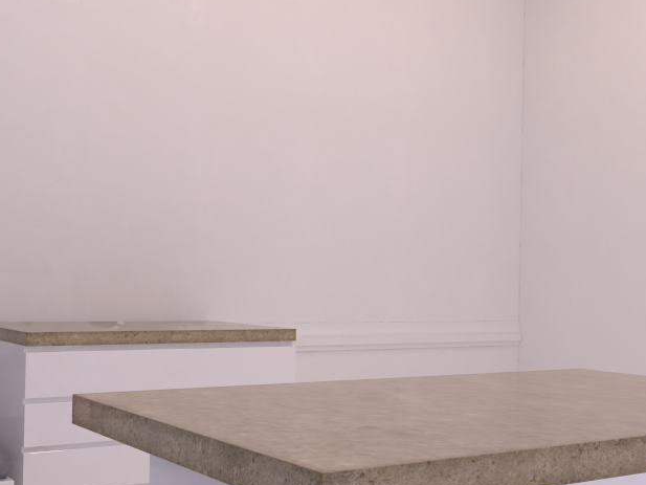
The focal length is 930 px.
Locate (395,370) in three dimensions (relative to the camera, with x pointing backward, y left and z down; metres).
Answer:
(-4.69, -0.36, 0.64)

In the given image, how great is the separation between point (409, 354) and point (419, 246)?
0.55 meters

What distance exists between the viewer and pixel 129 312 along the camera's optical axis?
12.6ft

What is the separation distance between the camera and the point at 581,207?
4907 millimetres

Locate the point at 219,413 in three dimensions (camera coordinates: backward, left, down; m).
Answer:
(-1.23, 0.14, 0.23)

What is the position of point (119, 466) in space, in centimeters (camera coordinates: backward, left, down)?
(-307, 68, 75)

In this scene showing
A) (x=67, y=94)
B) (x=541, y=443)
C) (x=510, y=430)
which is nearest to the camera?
(x=541, y=443)

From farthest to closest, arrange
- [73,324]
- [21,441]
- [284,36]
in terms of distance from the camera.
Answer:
[284,36], [73,324], [21,441]

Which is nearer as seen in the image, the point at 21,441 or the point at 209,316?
the point at 21,441

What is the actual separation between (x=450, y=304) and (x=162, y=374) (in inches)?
84.1

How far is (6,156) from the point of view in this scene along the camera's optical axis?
3570 millimetres

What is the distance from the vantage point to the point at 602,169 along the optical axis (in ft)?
15.8

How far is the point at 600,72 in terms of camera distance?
4854 mm

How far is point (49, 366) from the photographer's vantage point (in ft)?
9.65

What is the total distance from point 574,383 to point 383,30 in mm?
3242

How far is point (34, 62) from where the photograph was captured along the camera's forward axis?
3644 millimetres

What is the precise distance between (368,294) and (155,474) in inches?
126

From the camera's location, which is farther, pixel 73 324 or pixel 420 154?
pixel 420 154

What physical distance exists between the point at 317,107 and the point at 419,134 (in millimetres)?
645

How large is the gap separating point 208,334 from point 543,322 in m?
2.40

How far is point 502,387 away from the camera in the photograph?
1649 mm

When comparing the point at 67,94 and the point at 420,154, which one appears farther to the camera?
the point at 420,154

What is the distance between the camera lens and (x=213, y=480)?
129 cm
